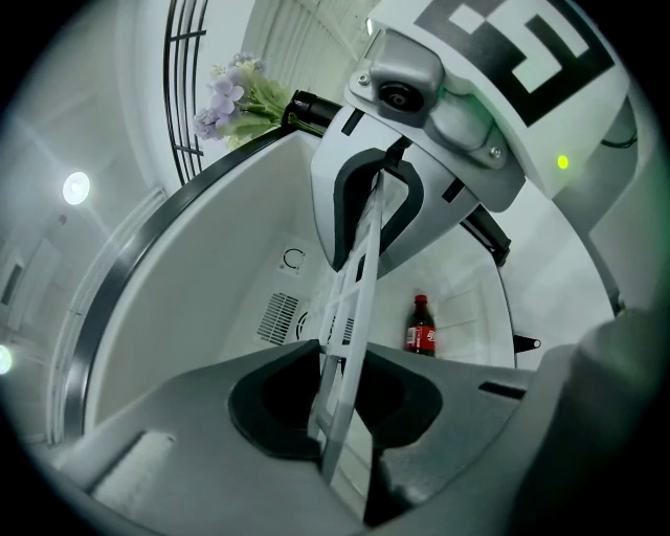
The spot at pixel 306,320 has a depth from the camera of 10.8 in.
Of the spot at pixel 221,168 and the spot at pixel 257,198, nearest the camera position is the spot at pixel 221,168.
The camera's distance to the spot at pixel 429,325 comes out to 11.7 in.
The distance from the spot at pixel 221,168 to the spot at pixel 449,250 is 14.2 in.
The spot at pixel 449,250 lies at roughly 10.5 in from the camera.
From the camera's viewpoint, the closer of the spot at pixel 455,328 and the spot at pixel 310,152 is the spot at pixel 310,152.
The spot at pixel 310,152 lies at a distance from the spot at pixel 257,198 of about 4.1 in.
